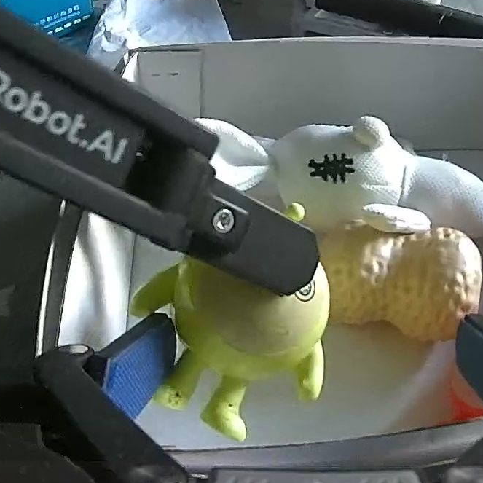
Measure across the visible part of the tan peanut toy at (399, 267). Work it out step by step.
True span ~ 3.9 cm
Endpoints: (396, 330), (401, 231)
Span in the image = sqrt((401 - 396)**2 + (330 - 231)**2) = 99 px
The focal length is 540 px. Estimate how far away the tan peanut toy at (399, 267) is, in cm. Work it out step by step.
Depth = focal length * true span / span in the image = 540 * 3.9 / 99 = 21.3 cm
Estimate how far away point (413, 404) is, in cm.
19.4
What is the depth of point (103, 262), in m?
0.182
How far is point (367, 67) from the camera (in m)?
0.264
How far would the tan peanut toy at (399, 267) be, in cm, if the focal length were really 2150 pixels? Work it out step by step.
Depth = focal length * true span / span in the image = 2150 * 3.9 / 99 = 84.7 cm
